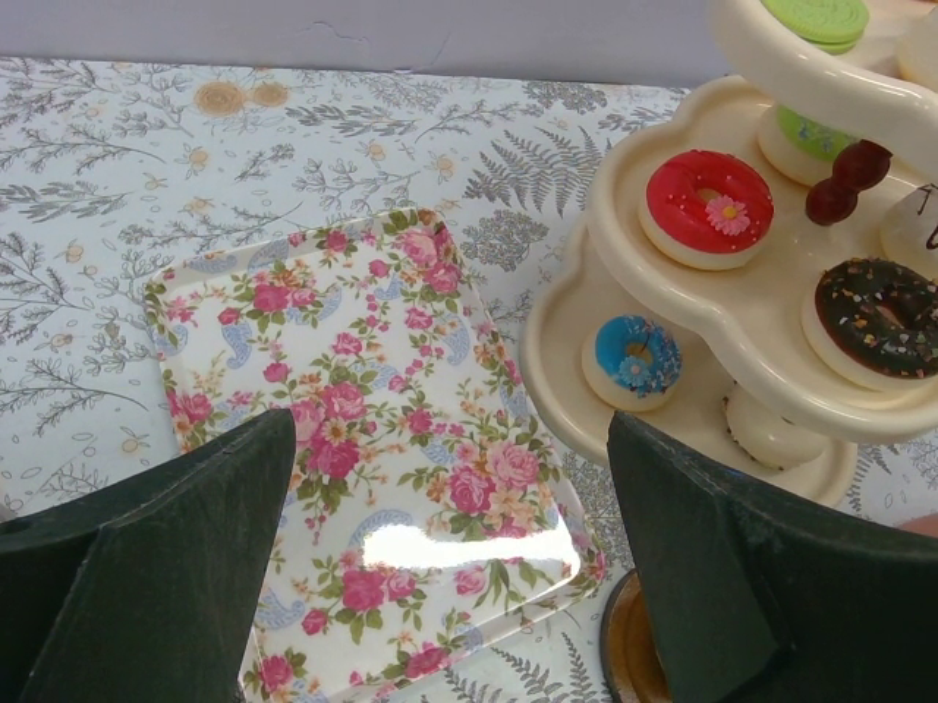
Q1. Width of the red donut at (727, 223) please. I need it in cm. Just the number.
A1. 6.2

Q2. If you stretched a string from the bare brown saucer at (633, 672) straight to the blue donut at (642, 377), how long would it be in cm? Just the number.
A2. 17.6

